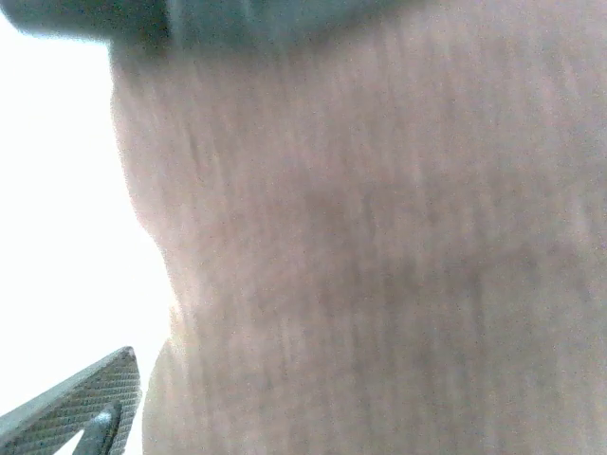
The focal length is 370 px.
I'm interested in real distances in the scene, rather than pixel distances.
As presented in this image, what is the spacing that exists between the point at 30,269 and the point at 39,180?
0.038 m

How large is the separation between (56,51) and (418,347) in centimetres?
15.8

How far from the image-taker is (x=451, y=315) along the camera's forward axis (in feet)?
0.313

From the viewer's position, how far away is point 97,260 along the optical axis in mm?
146

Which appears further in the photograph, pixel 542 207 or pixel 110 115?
pixel 110 115

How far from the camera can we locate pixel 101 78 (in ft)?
0.435

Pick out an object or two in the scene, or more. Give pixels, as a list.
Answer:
- brown fabric [379,264]

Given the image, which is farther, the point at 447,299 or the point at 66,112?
the point at 66,112

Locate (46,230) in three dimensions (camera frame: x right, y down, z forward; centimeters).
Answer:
(-10.5, 0.1, 14.9)

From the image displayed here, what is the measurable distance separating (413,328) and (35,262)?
15.1cm

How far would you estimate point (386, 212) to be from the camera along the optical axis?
10.1cm

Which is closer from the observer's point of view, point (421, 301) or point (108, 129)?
point (421, 301)

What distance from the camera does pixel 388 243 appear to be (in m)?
0.101

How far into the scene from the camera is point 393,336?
97mm

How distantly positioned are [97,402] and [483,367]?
3.52 inches

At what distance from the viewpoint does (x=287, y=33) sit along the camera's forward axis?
0.346 feet

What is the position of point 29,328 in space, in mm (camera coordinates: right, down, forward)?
(-120, 43, 159)

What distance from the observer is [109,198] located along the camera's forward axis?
0.461 ft
